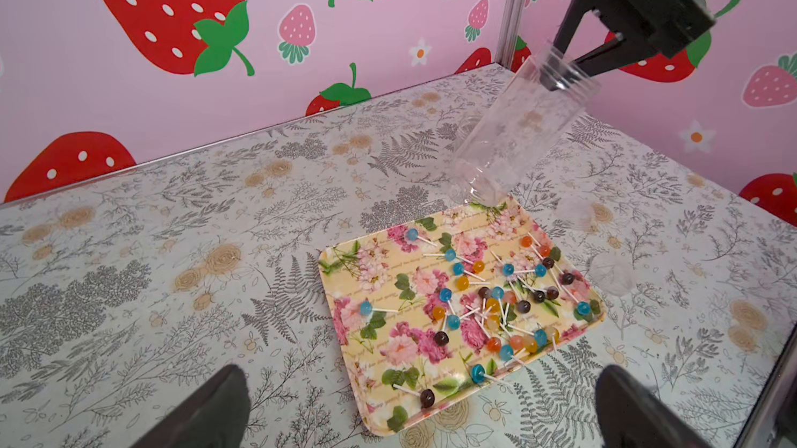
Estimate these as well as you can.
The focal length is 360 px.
Question: how far forward along the approach axis is the candies relative to the finger tips
(in centimeters) Number only.
Answer: 24.2

Question: How much reach is still needed along the approach axis to get level with the floral tray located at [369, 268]? (in centimeters) Number only.
Answer: 27.9

Question: Lateral shift needed to align the end effector with the candies? (in centimeters) Number only. Count right as positive.
Answer: 8.8

Question: Looking at the image, does the floral tray sit to the right of the end effector? (yes/no)
Answer: No

